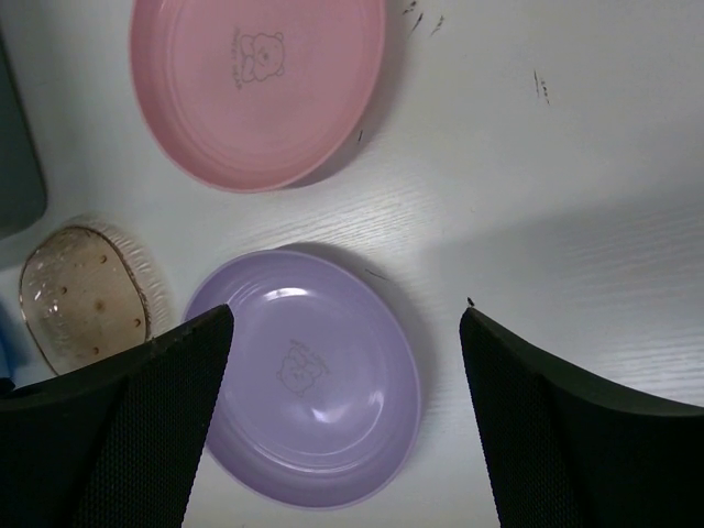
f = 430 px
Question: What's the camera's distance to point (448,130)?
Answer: 28.0 centimetres.

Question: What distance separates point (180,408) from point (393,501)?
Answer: 27.4 centimetres.

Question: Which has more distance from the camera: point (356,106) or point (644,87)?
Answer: Point (356,106).

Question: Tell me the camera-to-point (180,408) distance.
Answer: 10.8 centimetres.

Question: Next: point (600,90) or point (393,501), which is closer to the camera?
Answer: Point (600,90).

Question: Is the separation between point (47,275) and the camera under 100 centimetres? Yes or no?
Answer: Yes.

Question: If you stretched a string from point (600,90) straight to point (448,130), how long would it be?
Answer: 9.0 centimetres.

